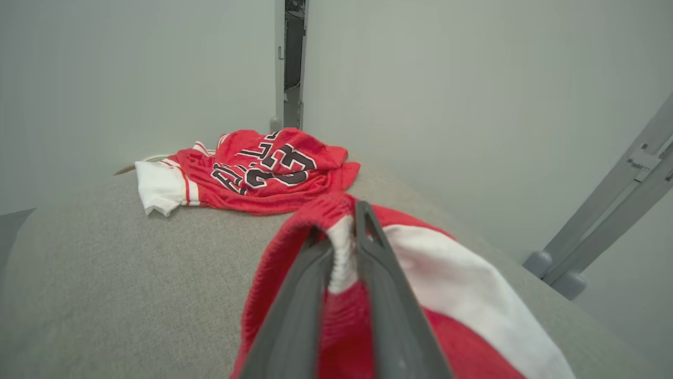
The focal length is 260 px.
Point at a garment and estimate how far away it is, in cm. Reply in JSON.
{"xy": [265, 172], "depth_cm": 33.4}
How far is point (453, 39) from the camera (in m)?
0.563
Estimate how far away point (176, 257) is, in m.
0.260
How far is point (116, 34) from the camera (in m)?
0.540
